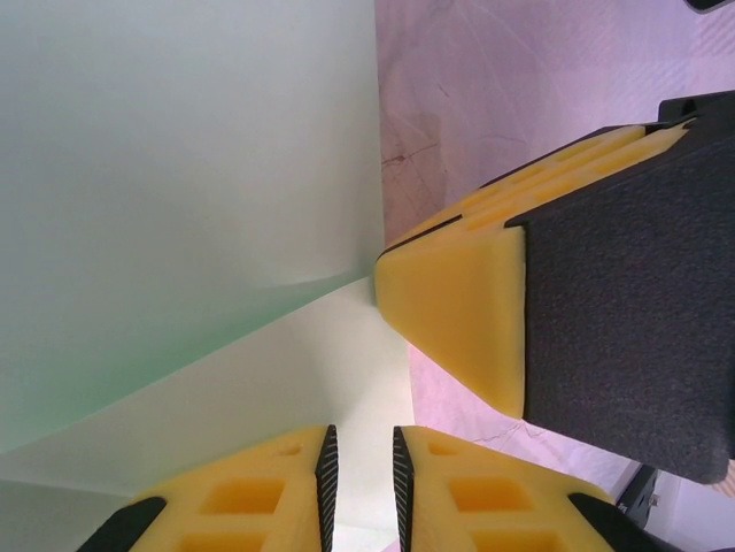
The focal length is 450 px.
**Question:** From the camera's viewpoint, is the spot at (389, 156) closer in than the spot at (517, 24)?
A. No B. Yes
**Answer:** B

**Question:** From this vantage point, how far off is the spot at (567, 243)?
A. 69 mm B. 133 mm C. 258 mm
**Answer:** A

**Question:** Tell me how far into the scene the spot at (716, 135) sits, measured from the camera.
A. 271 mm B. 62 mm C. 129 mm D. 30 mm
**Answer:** B

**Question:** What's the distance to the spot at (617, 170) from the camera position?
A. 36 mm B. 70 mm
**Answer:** B

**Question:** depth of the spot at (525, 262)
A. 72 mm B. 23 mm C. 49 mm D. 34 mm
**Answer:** A

